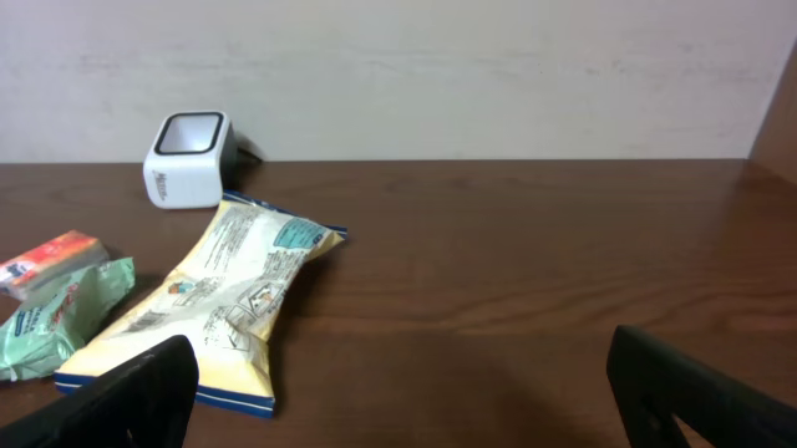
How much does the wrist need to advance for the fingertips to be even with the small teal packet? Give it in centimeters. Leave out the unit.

14.5

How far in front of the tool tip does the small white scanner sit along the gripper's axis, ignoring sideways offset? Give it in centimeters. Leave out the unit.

37.2

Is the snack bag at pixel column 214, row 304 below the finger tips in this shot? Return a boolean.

false

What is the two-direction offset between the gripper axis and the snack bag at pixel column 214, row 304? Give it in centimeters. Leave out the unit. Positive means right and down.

[-12.9, 10.1]

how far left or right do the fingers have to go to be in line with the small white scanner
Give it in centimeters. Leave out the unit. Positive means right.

-23.7

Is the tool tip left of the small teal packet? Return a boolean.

false

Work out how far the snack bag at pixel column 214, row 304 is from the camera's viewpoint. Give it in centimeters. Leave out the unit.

28.6

